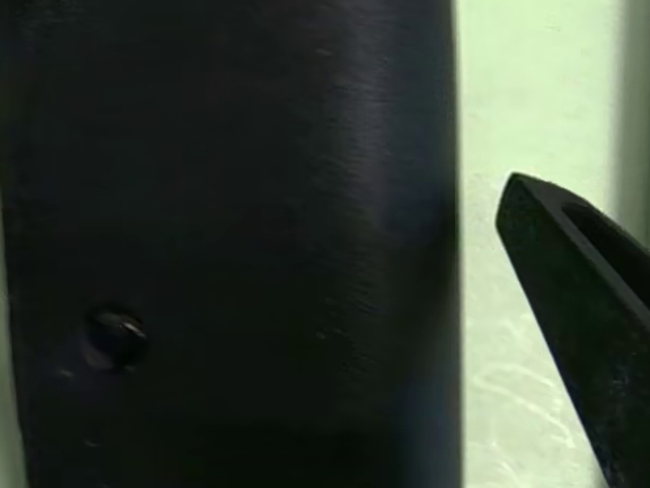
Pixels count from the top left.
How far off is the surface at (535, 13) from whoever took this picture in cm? 15.5 centimeters
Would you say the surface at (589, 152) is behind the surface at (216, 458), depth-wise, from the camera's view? yes
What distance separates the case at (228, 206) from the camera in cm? 11.3 centimeters
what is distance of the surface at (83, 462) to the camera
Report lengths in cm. 11.7 centimeters
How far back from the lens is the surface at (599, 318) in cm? 10.6 centimeters
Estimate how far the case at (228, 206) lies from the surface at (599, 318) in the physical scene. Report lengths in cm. 4.5 centimeters
